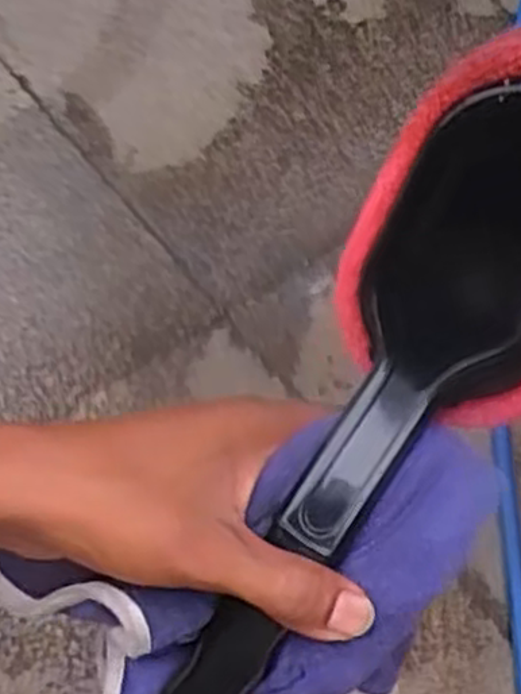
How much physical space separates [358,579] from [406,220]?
0.123 meters

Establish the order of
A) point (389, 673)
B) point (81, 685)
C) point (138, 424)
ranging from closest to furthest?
point (138, 424) < point (389, 673) < point (81, 685)

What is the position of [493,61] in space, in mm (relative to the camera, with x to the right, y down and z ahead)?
(70, -85, 285)

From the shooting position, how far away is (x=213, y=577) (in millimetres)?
298

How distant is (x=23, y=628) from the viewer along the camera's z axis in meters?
0.703

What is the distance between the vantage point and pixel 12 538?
1.040ft

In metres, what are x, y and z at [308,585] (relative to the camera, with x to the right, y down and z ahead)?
(0.016, 0.078, 0.303)

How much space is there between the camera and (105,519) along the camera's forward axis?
297 mm

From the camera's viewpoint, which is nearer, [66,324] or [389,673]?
[389,673]

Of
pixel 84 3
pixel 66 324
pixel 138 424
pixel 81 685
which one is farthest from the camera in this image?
pixel 84 3

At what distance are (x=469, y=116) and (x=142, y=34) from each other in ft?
2.661

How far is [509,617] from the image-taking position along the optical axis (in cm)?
71.9

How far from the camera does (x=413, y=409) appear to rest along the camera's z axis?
326 mm

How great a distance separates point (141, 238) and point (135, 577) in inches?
24.63

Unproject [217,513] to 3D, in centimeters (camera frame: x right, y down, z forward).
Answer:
(-1.4, 5.5, 30.7)

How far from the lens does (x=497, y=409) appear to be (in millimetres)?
332

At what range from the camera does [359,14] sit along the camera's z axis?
105.3cm

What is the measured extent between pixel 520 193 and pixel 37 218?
2.207 feet

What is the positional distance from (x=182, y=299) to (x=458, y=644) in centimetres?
38.4

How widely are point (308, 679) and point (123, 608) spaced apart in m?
0.073

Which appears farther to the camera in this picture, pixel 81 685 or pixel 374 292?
pixel 81 685

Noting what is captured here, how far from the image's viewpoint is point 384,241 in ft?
1.064
